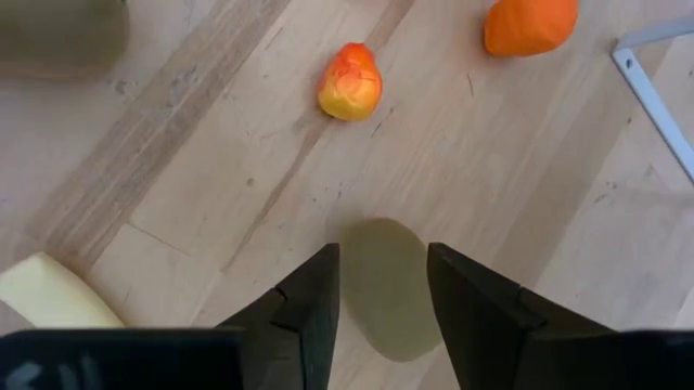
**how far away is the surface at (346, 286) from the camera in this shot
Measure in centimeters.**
15.4 centimeters

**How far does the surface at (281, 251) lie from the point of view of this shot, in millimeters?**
173 millimeters

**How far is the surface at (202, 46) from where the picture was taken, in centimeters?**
14.8 centimeters

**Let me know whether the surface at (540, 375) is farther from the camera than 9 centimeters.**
no

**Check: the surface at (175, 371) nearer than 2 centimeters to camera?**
no

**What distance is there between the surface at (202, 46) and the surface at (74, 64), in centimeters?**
4.7 centimeters

